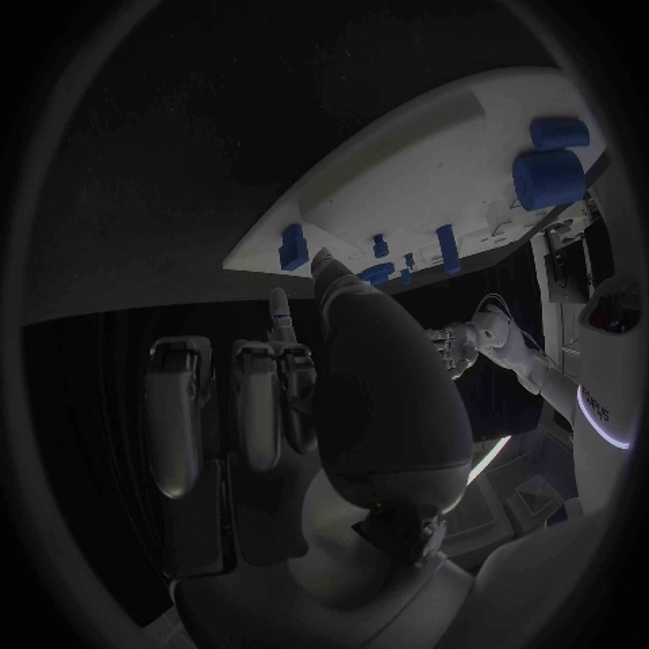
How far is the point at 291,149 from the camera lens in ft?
0.255

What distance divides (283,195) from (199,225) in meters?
0.065

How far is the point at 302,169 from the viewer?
0.304 ft

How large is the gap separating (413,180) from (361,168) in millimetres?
32

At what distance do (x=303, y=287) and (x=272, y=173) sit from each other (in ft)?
0.850

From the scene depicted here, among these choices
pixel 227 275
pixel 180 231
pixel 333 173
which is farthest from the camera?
pixel 227 275

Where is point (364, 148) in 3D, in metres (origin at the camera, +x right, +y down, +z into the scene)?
(0.022, -0.071, 0.073)

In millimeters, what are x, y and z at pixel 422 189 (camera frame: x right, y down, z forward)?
(63, -66, 89)

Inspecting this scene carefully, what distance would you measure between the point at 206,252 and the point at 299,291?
23.7 cm

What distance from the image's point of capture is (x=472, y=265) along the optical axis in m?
0.458

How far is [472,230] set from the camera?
0.190 m

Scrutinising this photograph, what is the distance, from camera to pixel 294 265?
139 millimetres

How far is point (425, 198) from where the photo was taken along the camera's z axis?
98mm

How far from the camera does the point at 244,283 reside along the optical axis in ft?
0.814

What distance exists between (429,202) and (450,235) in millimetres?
61

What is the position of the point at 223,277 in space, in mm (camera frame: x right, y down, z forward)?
(-124, -48, 212)

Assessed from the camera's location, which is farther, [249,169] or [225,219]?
[225,219]

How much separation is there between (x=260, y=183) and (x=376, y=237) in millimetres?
100

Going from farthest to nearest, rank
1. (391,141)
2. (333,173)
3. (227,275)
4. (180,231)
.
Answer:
(227,275), (180,231), (333,173), (391,141)

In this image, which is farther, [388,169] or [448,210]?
[448,210]

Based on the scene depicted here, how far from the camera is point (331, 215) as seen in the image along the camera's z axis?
10.7 cm

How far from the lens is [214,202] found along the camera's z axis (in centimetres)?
9.5

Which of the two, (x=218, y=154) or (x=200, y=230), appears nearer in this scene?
(x=218, y=154)
